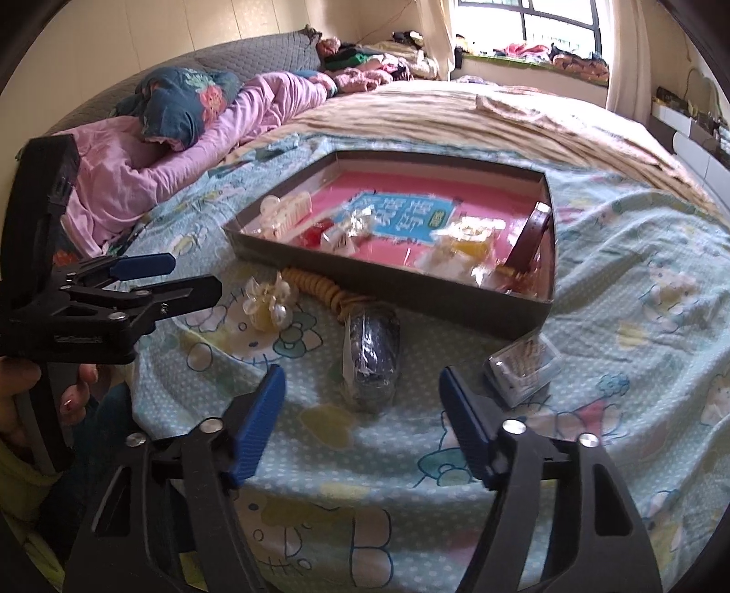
How far is the spot at (273, 95) from me, looking through this camera?
0.80 metres

From where the camera stands, is the spot at (394, 305) or the spot at (459, 478) closer?
the spot at (459, 478)

How far is the spot at (561, 409) from me, looking through this camera?
0.12 metres

